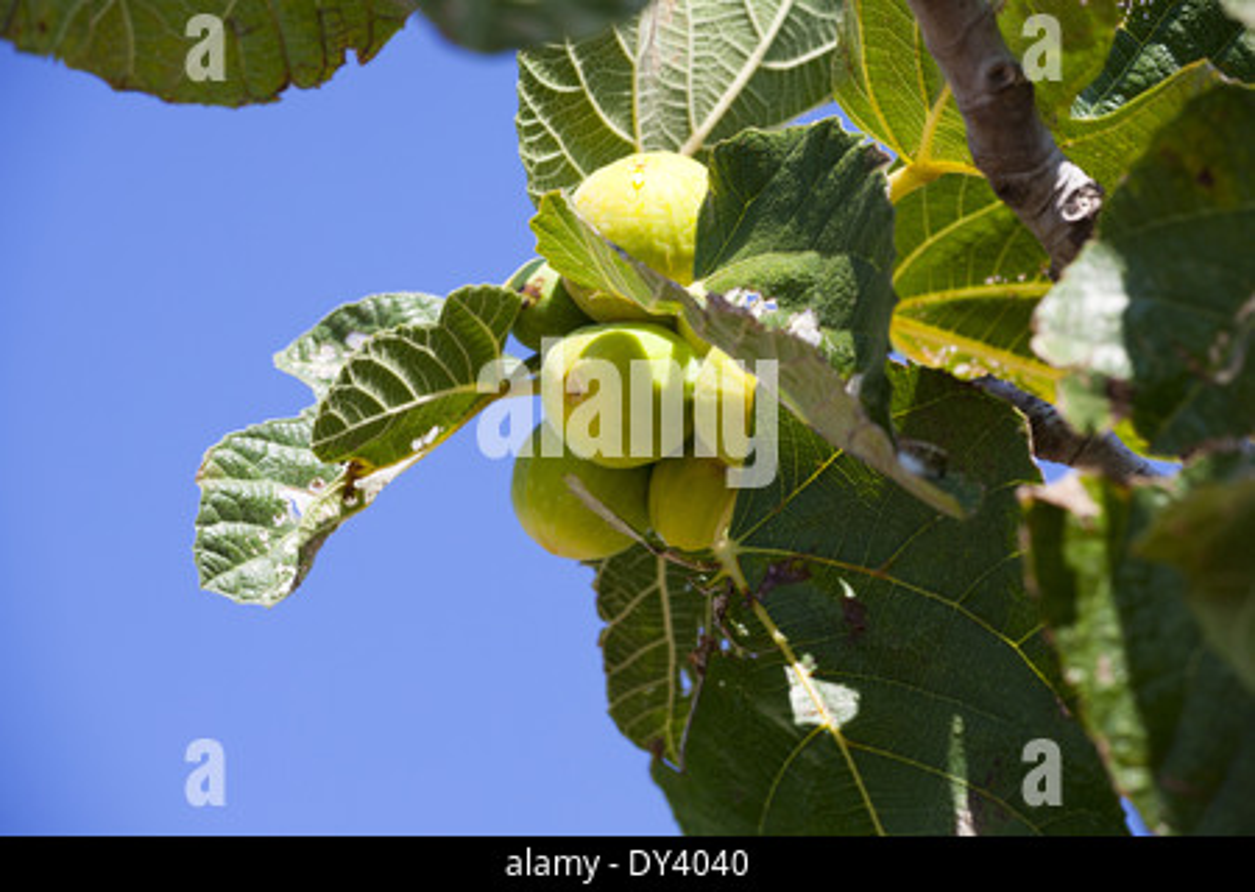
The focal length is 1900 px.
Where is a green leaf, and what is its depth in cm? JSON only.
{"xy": [888, 653], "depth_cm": 55.5}
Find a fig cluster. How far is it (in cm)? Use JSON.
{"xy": [628, 386], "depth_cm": 52.4}
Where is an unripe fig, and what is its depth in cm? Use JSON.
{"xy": [642, 218], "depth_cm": 53.9}
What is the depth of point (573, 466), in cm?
55.3
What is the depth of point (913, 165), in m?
0.60
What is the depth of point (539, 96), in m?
0.63
